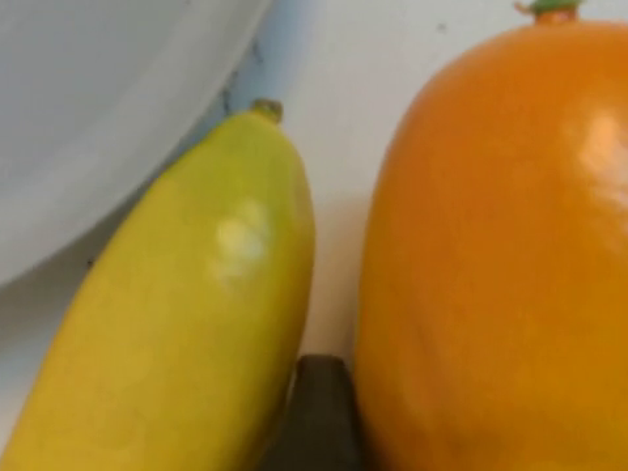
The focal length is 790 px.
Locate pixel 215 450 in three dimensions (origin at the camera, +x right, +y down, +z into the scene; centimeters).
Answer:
(-1.3, 2.9, 10.4)

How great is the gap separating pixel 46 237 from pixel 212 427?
4.5 cm

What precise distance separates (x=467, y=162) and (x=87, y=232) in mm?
65

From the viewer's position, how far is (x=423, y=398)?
0.09m

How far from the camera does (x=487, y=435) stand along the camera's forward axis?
8.0 centimetres

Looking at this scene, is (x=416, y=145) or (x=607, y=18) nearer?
(x=416, y=145)

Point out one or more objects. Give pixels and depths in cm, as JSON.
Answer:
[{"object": "grey plate", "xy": [22, 124], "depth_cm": 12.7}, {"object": "short banana", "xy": [168, 370], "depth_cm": 10.3}]

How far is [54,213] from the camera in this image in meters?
0.13

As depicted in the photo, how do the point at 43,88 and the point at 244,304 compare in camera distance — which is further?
the point at 43,88

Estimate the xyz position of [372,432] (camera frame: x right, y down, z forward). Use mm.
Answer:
(7, 23, 93)

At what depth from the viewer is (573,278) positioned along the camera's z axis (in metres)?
0.08

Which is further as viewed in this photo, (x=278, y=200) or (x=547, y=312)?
(x=278, y=200)

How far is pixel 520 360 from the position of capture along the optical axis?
79 mm

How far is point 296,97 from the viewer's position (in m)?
0.13

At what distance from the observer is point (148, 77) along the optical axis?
126 millimetres

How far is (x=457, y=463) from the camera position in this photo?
3.24 inches

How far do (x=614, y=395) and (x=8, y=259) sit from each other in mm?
93
